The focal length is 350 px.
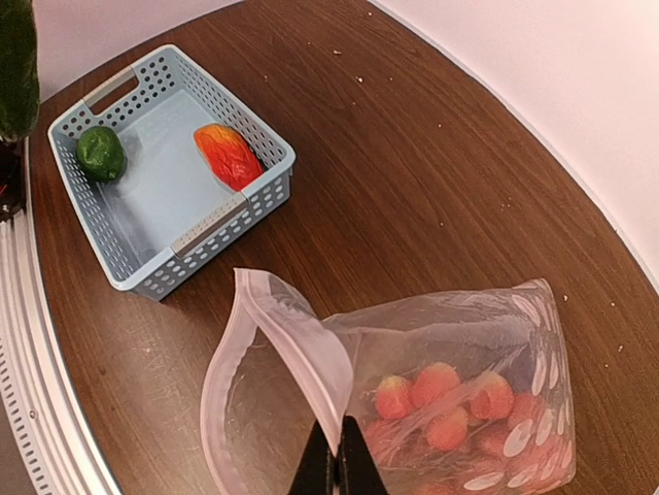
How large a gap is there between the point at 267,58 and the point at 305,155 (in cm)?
21.5

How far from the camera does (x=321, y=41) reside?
517mm

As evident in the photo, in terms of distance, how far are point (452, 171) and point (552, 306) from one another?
206 mm

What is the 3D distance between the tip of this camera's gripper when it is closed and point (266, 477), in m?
0.260

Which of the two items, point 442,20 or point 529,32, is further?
point 442,20

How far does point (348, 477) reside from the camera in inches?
2.47

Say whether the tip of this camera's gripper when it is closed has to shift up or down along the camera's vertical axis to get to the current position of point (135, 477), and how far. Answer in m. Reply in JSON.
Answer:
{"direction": "down", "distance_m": 0.186}

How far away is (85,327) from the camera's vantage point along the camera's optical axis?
1.063 ft

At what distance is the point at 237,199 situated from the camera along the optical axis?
0.973ft

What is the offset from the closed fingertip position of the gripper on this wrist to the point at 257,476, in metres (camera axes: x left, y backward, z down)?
(0.075, -0.188, 0.168)

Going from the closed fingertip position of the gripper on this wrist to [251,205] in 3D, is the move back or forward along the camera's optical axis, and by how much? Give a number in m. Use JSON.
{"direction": "forward", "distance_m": 0.247}

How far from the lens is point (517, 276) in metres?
0.364

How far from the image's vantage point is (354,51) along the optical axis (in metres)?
0.508

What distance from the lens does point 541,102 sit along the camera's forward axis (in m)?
0.438

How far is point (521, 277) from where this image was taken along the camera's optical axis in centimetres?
36.4

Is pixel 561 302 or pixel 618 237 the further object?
pixel 618 237

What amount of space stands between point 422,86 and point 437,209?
21.7 centimetres

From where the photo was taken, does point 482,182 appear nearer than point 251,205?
No

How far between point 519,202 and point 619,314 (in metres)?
0.207

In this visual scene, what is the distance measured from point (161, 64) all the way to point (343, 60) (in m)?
0.276

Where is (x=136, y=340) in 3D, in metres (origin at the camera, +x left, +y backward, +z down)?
(0.212, -0.324, 0.102)

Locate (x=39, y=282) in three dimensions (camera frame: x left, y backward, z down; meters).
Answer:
(0.384, -0.341, 0.048)

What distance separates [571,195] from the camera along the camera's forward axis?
41.5 cm

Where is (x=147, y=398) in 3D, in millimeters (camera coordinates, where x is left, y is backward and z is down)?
(192, -301, 157)

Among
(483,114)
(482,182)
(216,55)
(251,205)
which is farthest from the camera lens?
(216,55)

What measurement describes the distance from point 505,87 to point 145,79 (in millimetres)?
545

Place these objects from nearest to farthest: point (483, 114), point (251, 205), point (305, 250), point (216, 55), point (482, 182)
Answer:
point (251, 205)
point (305, 250)
point (482, 182)
point (483, 114)
point (216, 55)
